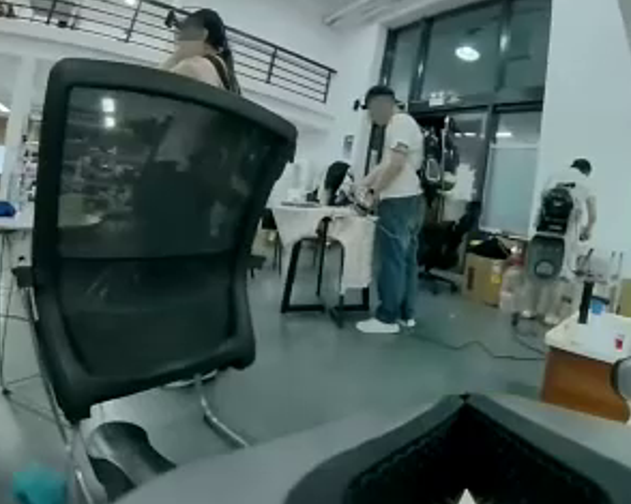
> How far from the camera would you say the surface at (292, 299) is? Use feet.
8.6 feet
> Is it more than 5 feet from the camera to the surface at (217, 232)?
no
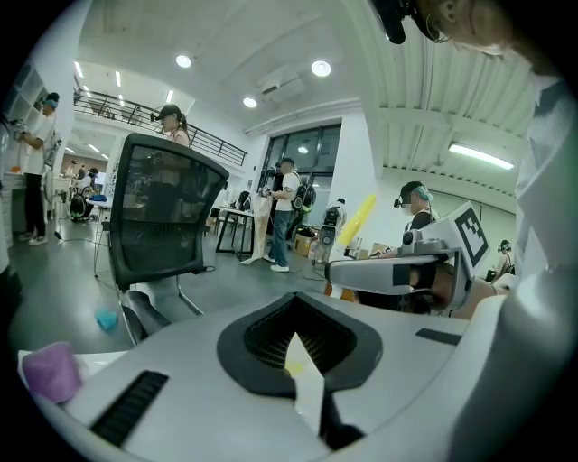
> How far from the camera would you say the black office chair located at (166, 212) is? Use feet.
1.6 feet
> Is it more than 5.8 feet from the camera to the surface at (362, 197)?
yes
